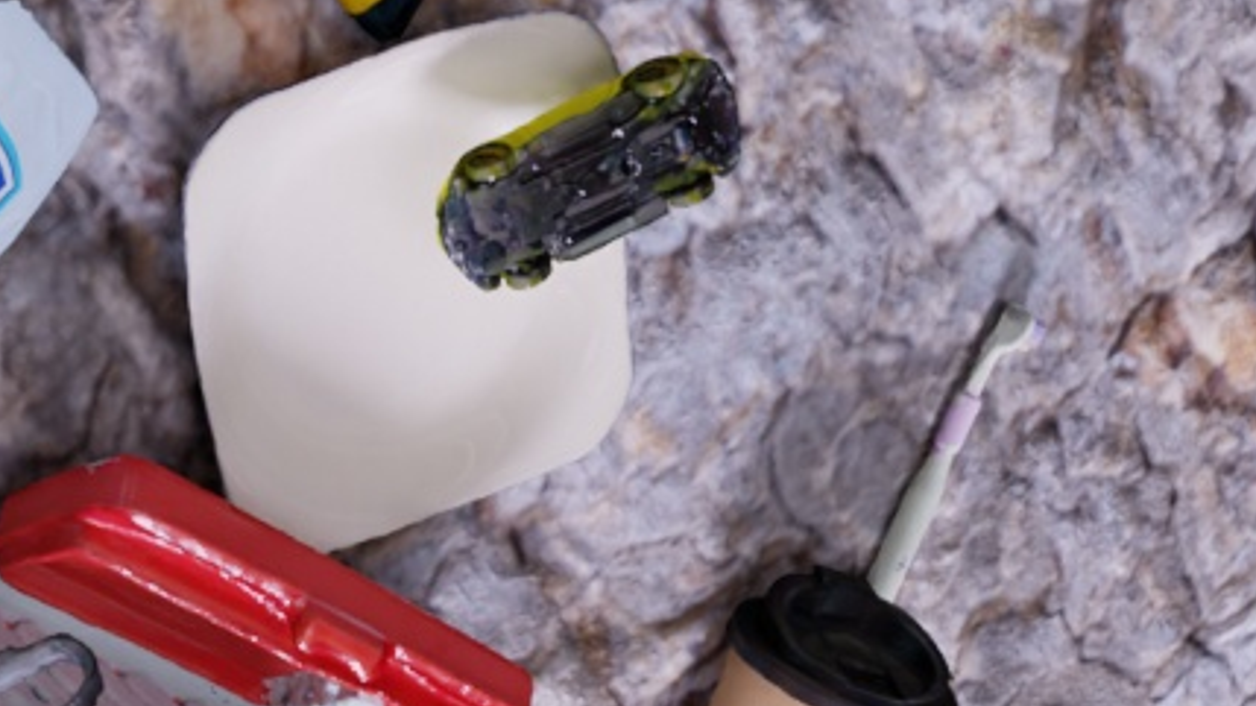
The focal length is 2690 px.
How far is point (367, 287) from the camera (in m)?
0.863
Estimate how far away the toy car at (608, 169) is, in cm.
85.5
